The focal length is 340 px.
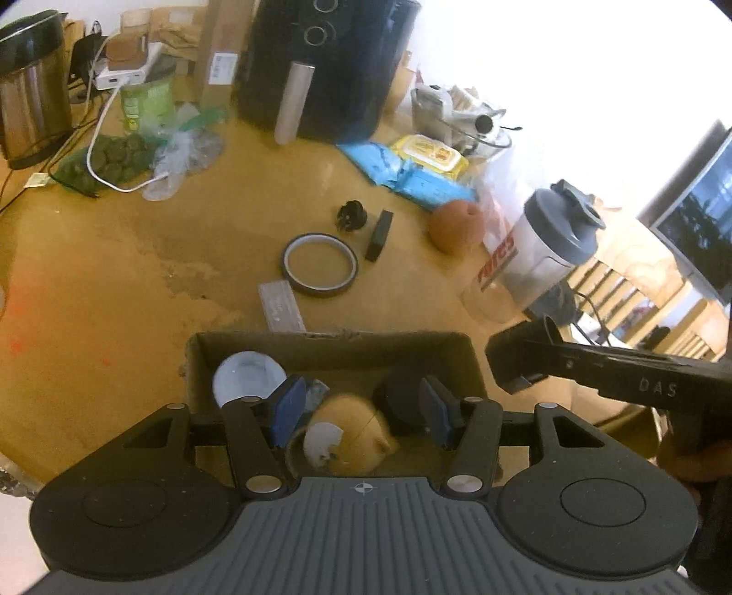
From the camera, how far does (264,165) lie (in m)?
0.45

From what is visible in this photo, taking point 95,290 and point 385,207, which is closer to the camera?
point 95,290

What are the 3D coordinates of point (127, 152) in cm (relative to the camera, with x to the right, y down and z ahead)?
(-32.0, -20.9, 34.5)

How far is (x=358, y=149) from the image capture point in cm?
52.2

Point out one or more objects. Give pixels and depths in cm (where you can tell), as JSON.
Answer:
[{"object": "white round lid", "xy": [247, 378], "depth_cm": 22.7}, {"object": "tape roll", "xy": [319, 264], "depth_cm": 38.4}, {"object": "counter", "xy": [115, 274], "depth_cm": 29.5}, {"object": "shaker bottle", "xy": [540, 247], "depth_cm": 30.0}, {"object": "cardboard box", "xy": [330, 344], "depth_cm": 26.9}, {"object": "yellow toy", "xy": [355, 435]}]

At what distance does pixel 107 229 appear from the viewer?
1.043 ft

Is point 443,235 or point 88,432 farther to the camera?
point 443,235

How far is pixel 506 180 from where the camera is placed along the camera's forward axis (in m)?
0.42

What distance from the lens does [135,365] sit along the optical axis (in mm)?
259

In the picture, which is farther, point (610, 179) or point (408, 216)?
point (610, 179)

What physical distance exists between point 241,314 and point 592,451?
1.035ft

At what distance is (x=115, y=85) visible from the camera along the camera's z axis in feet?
0.96

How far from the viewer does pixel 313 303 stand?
0.35 m

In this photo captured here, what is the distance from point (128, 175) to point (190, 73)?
0.42 meters

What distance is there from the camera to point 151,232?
33.7 cm

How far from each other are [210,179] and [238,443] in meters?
0.43

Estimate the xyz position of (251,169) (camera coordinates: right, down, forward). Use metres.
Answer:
(-0.161, -0.197, 0.442)

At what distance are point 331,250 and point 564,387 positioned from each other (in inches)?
14.38
